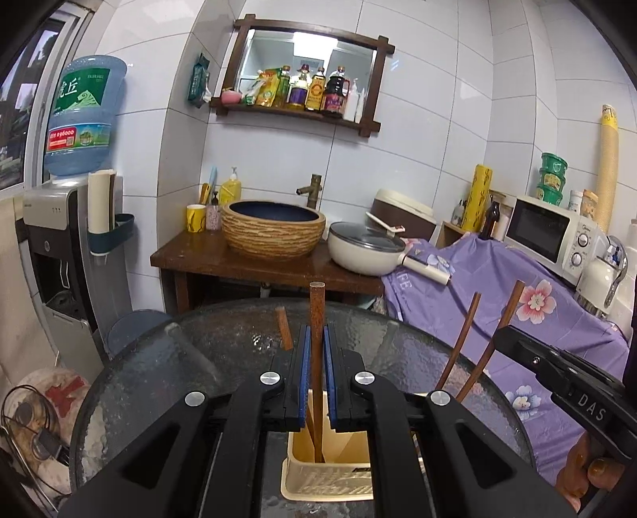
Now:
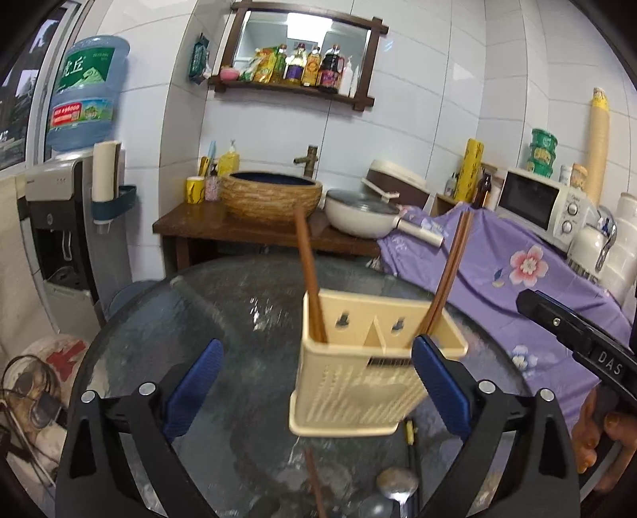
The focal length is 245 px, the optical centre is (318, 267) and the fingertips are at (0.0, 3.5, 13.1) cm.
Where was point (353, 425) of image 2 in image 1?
[344, 494]
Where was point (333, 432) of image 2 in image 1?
[325, 499]
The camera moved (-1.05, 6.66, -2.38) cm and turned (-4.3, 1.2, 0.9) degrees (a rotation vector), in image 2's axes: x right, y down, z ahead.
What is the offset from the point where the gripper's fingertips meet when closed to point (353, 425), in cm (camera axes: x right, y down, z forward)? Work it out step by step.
In image 1: (344, 494)
Lens distortion: too large to triangulate
Depth by eye ~ 22.7 cm
Right of the camera ~ 3.9 cm
Down from the camera ~ 17.3 cm
Offset = (right, down, depth) - fingertips = (3.9, 17.3, 22.7) - (0.0, 3.5, 13.1) = (3.9, 13.8, 9.6) cm
Between the fingers? no
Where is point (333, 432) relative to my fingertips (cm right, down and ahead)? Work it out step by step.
In image 1: (325, 499)
Lens distortion: too large to triangulate
Depth by eye ~ 23.3 cm
Right of the camera ~ 1.8 cm
Down from the camera ~ 18.8 cm
Offset = (right, down, depth) - fingertips = (1.8, 18.8, 23.3) - (0.0, 3.5, 13.1) = (1.8, 15.3, 10.2) cm
Between the fingers? no
